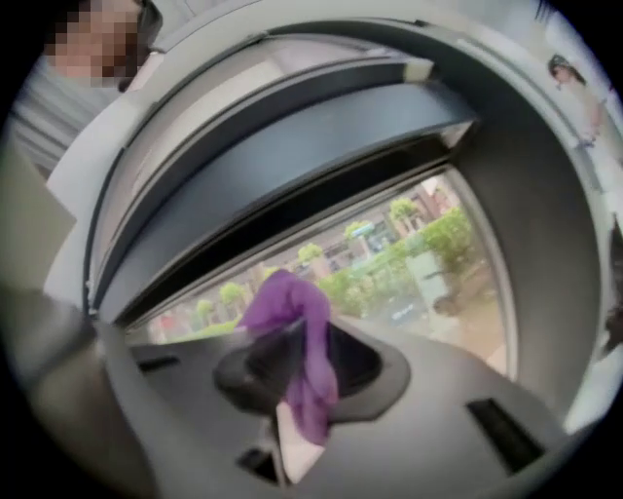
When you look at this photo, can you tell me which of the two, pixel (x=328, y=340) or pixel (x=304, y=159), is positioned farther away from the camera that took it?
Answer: It would be pixel (x=328, y=340).
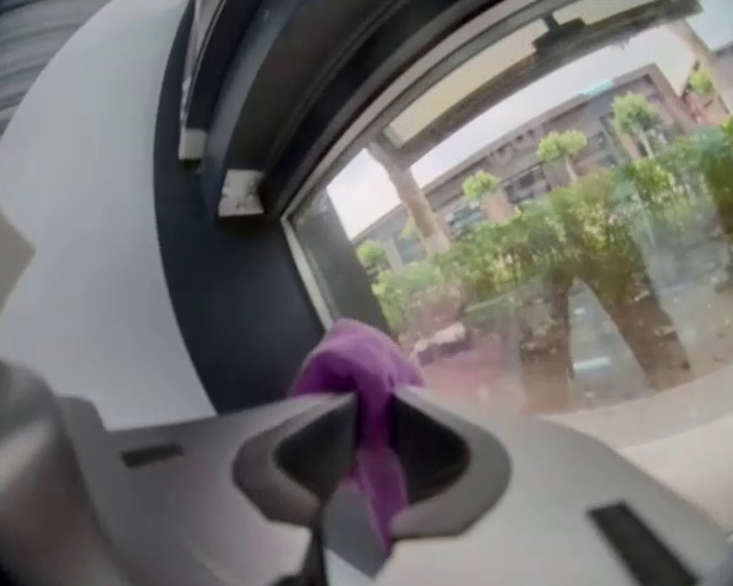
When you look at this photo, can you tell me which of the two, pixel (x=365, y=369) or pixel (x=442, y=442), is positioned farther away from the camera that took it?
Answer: It would be pixel (x=365, y=369).
